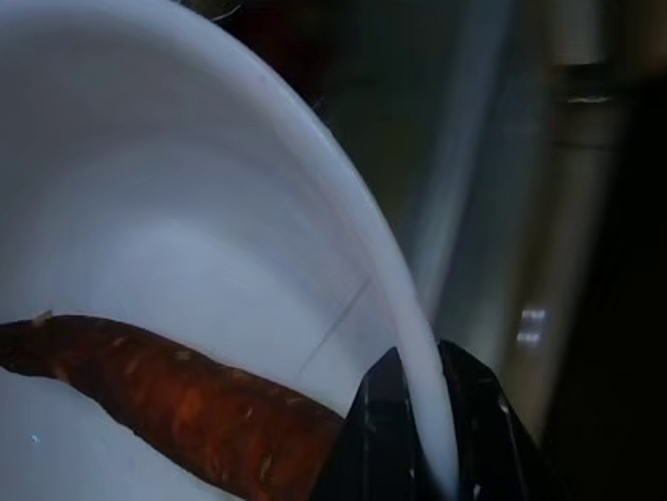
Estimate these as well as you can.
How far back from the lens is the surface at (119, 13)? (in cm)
8.9
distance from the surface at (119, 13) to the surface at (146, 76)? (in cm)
1.4
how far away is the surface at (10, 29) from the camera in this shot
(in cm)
10.2
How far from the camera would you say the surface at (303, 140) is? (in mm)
78
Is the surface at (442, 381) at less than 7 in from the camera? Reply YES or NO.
YES
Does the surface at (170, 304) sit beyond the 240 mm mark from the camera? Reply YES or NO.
NO
